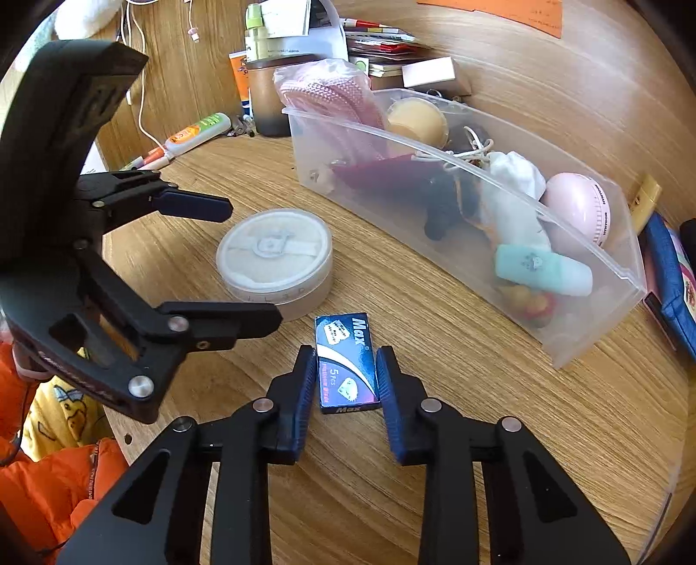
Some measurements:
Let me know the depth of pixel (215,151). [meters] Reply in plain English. In camera coordinates, pixel (215,151) has a depth of 0.302 meters.
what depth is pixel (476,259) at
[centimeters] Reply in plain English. Pixel (476,259) has a depth from the camera of 13.6 centimeters.
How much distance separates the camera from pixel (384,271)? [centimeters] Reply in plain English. The estimated depth of pixel (384,271) from the camera is 16.5 centimeters.
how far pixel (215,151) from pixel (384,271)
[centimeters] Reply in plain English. A straight line from pixel (215,151) to pixel (384,271) would be 30.1 centimeters long.
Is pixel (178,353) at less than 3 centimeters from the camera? No.
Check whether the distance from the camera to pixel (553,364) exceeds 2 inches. Yes.
